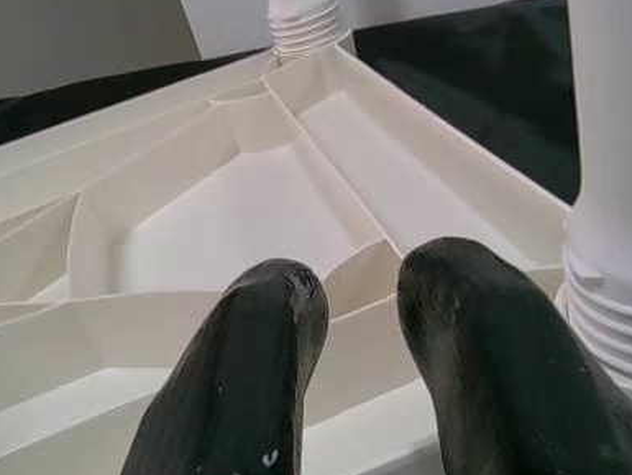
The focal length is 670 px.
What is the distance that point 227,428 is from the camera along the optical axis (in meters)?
0.063

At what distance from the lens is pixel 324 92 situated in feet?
1.408

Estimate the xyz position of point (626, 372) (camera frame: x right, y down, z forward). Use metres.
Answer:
(0.071, 0.031, 0.153)

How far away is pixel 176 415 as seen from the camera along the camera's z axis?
0.065 m

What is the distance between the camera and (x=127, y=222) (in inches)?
13.23

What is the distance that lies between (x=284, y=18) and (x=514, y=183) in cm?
25.4

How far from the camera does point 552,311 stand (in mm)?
74

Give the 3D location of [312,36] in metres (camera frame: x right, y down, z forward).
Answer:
(-0.002, -0.129, 0.422)

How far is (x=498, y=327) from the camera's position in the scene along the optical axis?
7.1 centimetres

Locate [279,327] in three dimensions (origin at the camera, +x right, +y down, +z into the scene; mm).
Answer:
(-4, 10, 75)

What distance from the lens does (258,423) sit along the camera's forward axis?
64mm

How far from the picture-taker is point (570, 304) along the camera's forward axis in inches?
6.33

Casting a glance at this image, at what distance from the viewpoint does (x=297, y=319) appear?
79 millimetres
